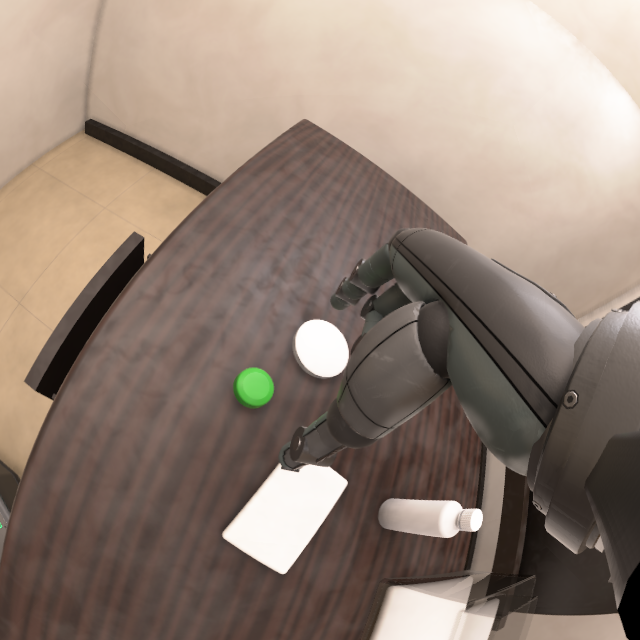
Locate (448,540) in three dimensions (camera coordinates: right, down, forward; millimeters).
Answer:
(199, 342, 320)

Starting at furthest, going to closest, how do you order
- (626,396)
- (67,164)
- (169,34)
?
(67,164) > (169,34) > (626,396)

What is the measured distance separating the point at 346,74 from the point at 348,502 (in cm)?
123.1

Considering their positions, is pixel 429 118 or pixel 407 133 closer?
pixel 429 118

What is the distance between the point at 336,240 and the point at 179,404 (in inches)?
13.56

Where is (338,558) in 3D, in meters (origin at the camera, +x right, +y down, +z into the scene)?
(0.021, 0.270, 0.245)

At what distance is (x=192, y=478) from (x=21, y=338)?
108.0 centimetres

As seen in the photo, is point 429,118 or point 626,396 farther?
point 429,118

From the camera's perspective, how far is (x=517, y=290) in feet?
0.215

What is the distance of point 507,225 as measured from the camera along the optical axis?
42.46 inches

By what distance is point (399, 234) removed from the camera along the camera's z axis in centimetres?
13.2

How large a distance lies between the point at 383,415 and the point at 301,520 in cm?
22.5

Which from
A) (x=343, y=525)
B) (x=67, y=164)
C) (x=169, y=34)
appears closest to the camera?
(x=343, y=525)

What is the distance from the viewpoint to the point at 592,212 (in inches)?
32.47

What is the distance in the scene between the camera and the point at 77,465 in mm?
167

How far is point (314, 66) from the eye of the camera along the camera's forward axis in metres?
0.782

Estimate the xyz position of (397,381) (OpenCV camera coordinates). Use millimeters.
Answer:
(25, 20, 88)

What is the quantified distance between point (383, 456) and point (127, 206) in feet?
4.760

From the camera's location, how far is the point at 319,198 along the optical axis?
0.492 m

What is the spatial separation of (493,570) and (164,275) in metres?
0.885

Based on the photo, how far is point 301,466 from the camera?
0.489 feet

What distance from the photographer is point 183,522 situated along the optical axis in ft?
0.644

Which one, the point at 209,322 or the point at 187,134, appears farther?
the point at 187,134
